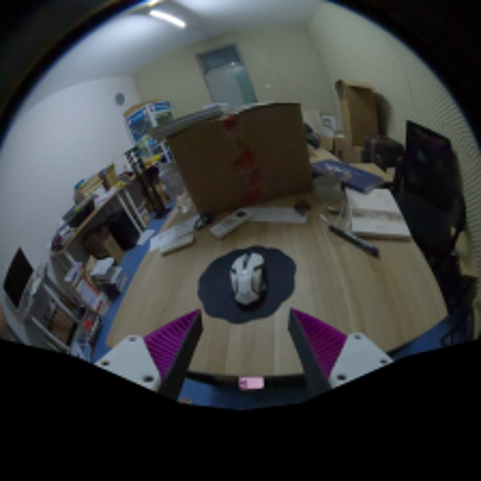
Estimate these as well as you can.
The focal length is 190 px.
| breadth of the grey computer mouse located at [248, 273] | 0.06 m |
